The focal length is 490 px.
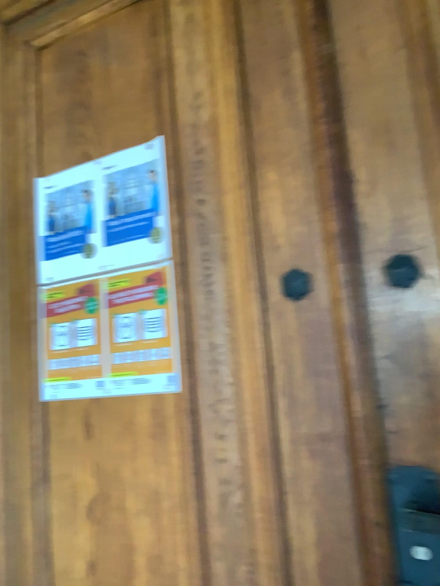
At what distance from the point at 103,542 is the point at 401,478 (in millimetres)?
704

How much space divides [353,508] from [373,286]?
1.34ft

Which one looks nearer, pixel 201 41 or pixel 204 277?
pixel 204 277

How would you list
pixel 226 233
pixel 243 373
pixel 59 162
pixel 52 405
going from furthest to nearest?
pixel 59 162 → pixel 52 405 → pixel 226 233 → pixel 243 373

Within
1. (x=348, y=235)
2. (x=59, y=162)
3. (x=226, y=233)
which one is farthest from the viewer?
(x=59, y=162)

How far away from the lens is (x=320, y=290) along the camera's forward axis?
0.96m

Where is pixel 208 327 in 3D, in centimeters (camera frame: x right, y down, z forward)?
(-2, 9, 107)

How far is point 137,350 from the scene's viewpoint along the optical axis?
114cm

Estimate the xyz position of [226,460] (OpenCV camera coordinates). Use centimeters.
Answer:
(2, 36, 101)

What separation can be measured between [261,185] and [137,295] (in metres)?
0.39

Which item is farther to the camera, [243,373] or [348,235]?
[243,373]

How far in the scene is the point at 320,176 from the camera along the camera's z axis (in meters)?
0.97

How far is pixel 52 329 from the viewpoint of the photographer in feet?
4.20

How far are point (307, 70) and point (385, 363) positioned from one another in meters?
0.62

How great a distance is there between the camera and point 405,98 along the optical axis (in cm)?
93

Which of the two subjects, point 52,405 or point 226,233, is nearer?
point 226,233

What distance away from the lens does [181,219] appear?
1.11m

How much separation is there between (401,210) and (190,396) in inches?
22.3

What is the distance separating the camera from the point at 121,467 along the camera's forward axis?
113cm

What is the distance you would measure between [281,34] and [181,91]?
0.26m

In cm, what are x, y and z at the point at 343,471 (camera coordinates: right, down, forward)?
(23, 34, 90)

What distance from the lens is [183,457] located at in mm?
1044

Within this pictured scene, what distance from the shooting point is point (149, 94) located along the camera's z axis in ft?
4.00
